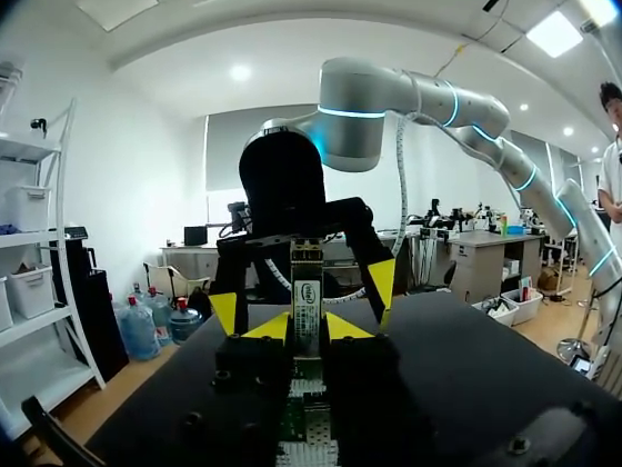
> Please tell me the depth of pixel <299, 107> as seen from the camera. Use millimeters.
The depth is 2870 millimeters.
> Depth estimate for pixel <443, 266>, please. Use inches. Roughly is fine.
Somewhere near 80 inches.
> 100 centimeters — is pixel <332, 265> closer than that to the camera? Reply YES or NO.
NO
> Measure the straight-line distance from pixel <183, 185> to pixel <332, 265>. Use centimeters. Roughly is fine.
The distance is about 228 centimeters.
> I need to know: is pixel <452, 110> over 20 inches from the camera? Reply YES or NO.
NO
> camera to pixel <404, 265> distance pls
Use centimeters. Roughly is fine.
It's about 281 centimeters away.
